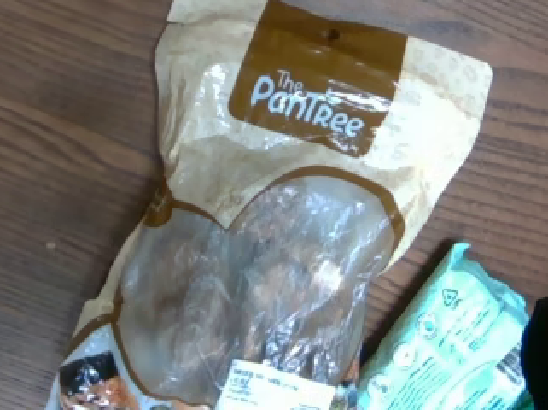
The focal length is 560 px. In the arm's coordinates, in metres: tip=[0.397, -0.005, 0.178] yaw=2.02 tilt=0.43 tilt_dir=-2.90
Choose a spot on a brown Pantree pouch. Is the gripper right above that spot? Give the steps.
Brown Pantree pouch: at (321, 115)
Going straight down, the gripper lands at: (211, 192)
Error right in the picture ~ 0.050 m
Error up in the picture ~ 0.034 m
Picture right, in the arm's axes = (cos(yaw), sin(yaw)) = (cos(2.02), sin(2.02)) = (-0.434, 0.901)
Picture up, in the arm's axes = (-sin(yaw), cos(yaw)) = (-0.901, -0.434)
Move = error right * picture right + error up * picture up = 0.050 * (-0.434, 0.901) + 0.034 * (-0.901, -0.434) = (-0.052, 0.030) m
Goal = tip + move = (0.397, -0.005) + (-0.052, 0.030) = (0.345, 0.025) m
Length of the move = sqrt((-0.052)**2 + 0.030**2) = 0.060 m
Lined up (within 0.02 m)? 0.060 >= 0.02, so no
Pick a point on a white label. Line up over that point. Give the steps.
White label: at (272, 402)
Going straight down, the gripper lands at: (211, 192)
Error right in the picture ~ 0.027 m
Error up in the picture ~ -0.095 m
Picture right, in the arm's axes = (cos(yaw), sin(yaw)) = (cos(2.02), sin(2.02)) = (-0.434, 0.901)
Picture up, in the arm's axes = (-sin(yaw), cos(yaw)) = (-0.901, -0.434)
Move = error right * picture right + error up * picture up = 0.027 * (-0.434, 0.901) + (-0.095) * (-0.901, -0.434) = (0.074, 0.066) m
Goal = tip + move = (0.397, -0.005) + (0.074, 0.066) = (0.471, 0.061) m
Length of the move = sqrt(0.074**2 + 0.066**2) = 0.099 m
Lined up before the move (within 0.02 m)? 0.099 >= 0.02, so no
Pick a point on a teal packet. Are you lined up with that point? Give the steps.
Teal packet: at (443, 381)
Going straight down, the gripper lands at: (211, 192)
Error right in the picture ~ 0.114 m
Error up in the picture ~ -0.096 m
Picture right, in the arm's axes = (cos(yaw), sin(yaw)) = (cos(2.02), sin(2.02)) = (-0.434, 0.901)
Picture up, in the arm's axes = (-sin(yaw), cos(yaw)) = (-0.901, -0.434)
Move = error right * picture right + error up * picture up = 0.114 * (-0.434, 0.901) + (-0.096) * (-0.901, -0.434) = (0.037, 0.144) m
Goal = tip + move = (0.397, -0.005) + (0.037, 0.144) = (0.434, 0.139) m
Length of the move = sqrt(0.037**2 + 0.144**2) = 0.149 m
Lined up (within 0.02 m)? 0.149 >= 0.02, so no
